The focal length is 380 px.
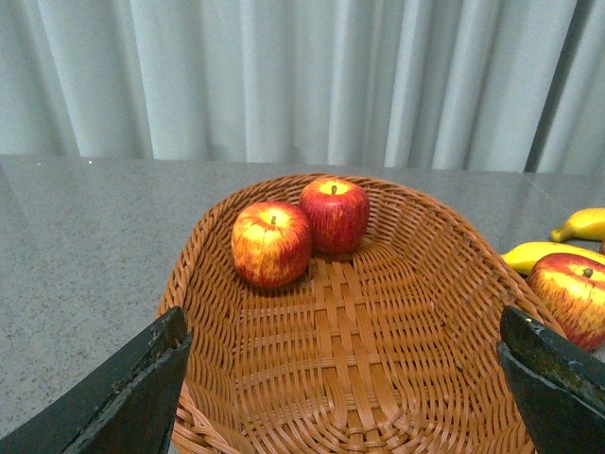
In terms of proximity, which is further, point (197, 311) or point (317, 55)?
point (317, 55)

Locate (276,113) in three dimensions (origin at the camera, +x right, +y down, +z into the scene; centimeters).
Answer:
(-4.3, -19.6, 62.2)

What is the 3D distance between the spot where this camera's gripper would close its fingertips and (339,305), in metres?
0.218

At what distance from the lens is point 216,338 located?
25.8cm

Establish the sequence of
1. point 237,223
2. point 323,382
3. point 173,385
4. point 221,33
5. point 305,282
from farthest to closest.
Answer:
point 221,33 → point 305,282 → point 237,223 → point 323,382 → point 173,385

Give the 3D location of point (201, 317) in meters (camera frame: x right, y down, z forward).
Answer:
(-0.068, 0.057, 0.256)

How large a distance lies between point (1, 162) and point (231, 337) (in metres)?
0.620

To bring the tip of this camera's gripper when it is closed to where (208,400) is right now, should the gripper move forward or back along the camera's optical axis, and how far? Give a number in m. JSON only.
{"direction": "forward", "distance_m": 0.095}

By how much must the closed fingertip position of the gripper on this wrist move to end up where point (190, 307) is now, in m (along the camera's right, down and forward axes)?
(-0.082, 0.028, 0.144)

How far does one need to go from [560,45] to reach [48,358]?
727 millimetres

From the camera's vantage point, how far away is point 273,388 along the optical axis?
0.794 feet

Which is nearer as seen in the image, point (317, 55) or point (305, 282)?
point (305, 282)

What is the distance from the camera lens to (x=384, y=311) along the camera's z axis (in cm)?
31.1

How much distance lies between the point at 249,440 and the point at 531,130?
639 millimetres

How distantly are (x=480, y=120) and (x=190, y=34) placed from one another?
0.495 meters

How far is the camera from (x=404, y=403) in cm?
23.3

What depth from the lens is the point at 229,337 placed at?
273 millimetres

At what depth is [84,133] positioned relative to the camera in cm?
62.9

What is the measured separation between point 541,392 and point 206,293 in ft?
0.750

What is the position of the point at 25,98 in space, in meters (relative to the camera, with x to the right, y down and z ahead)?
(-0.457, -0.221, 0.617)

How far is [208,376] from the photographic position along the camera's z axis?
221 millimetres

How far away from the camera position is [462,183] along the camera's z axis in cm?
59.3

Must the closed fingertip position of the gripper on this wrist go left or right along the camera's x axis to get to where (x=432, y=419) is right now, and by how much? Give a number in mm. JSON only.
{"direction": "right", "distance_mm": 69}

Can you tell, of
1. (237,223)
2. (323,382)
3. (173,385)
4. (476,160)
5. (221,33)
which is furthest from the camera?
(476,160)

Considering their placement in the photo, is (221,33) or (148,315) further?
(221,33)

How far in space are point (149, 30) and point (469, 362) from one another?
0.596m

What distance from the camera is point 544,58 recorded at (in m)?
0.558
